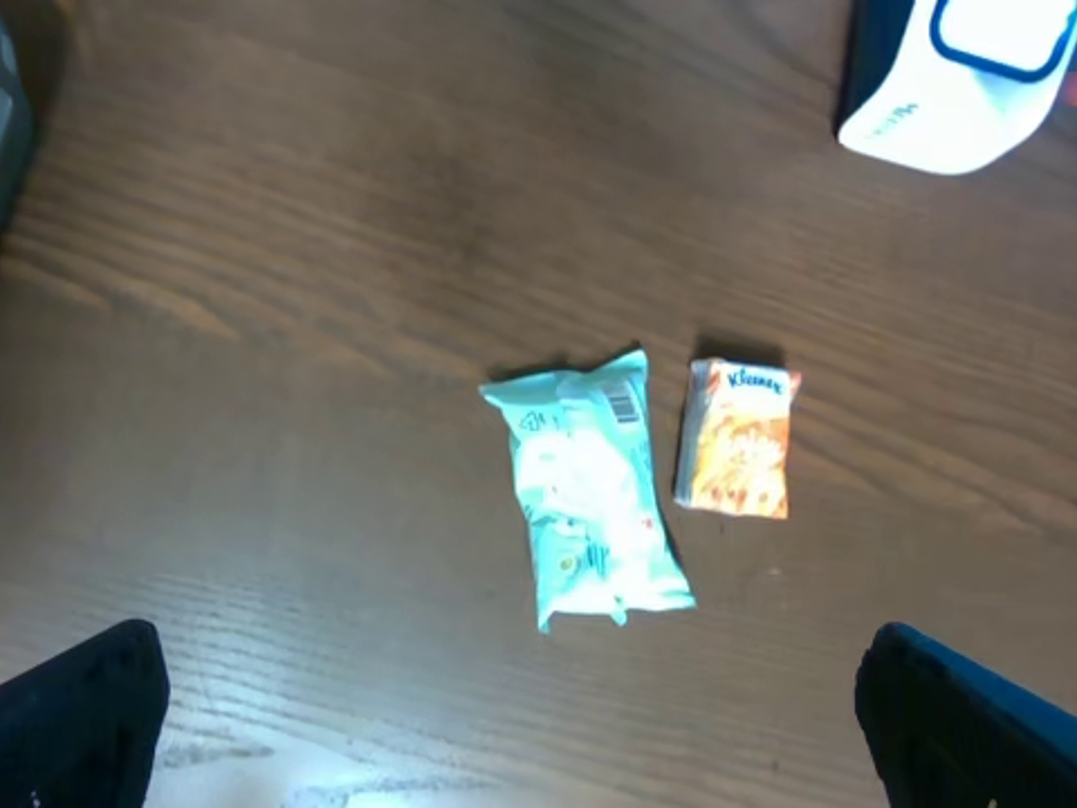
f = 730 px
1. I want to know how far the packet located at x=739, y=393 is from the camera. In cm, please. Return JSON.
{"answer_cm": 35}
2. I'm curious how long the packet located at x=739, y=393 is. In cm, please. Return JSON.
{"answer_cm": 7}
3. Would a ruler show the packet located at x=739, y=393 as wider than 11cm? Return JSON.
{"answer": false}
